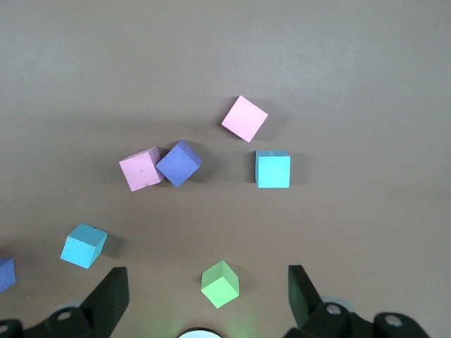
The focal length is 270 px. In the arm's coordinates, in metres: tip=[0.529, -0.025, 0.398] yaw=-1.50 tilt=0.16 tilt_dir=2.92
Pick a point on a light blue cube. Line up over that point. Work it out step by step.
Light blue cube: at (273, 163)
Spot straight below the gripper: (228, 146)
Error right in the picture: about 0.082 m
Error up in the picture: about -0.021 m
Picture right, in the arm's axes = (cos(yaw), sin(yaw)) = (cos(-1.50), sin(-1.50)) = (0.071, -0.997)
Picture up, in the arm's axes = (-sin(yaw), cos(yaw)) = (0.997, 0.071)
Move = error right * picture right + error up * picture up = 0.082 * (0.071, -0.997) + (-0.021) * (0.997, 0.071) = (-0.015, -0.083) m
New position = tip + move = (0.529, -0.025) + (-0.015, -0.083) = (0.514, -0.108) m
Distance to move = sqrt((-0.015)^2 + (-0.083)^2) = 0.084 m
Lined up already (within 0.02 m)? 0.084 >= 0.02, so no
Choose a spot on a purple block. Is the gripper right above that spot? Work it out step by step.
Purple block: at (179, 165)
Spot straight below the gripper: (228, 146)
Error right in the picture: about -0.091 m
Error up in the picture: about -0.023 m
Picture right, in the arm's axes = (cos(yaw), sin(yaw)) = (cos(-1.50), sin(-1.50)) = (0.071, -0.997)
Picture up, in the arm's axes = (-sin(yaw), cos(yaw)) = (0.997, 0.071)
Move = error right * picture right + error up * picture up = -0.091 * (0.071, -0.997) + (-0.023) * (0.997, 0.071) = (-0.029, 0.089) m
New position = tip + move = (0.529, -0.025) + (-0.029, 0.089) = (0.500, 0.064) m
Distance to move = sqrt((-0.029)^2 + 0.089^2) = 0.094 m
Lined up (within 0.02 m)? 0.094 >= 0.02, so no
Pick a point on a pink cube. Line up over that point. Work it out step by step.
Pink cube: at (244, 119)
Spot straight below the gripper: (228, 146)
Error right in the picture: about 0.029 m
Error up in the picture: about 0.060 m
Picture right, in the arm's axes = (cos(yaw), sin(yaw)) = (cos(-1.50), sin(-1.50)) = (0.071, -0.997)
Picture up, in the arm's axes = (-sin(yaw), cos(yaw)) = (0.997, 0.071)
Move = error right * picture right + error up * picture up = 0.029 * (0.071, -0.997) + 0.060 * (0.997, 0.071) = (0.062, -0.025) m
New position = tip + move = (0.529, -0.025) + (0.062, -0.025) = (0.591, -0.050) m
Distance to move = sqrt(0.062^2 + (-0.025)^2) = 0.067 m
Lined up already (within 0.02 m)? 0.067 >= 0.02, so no
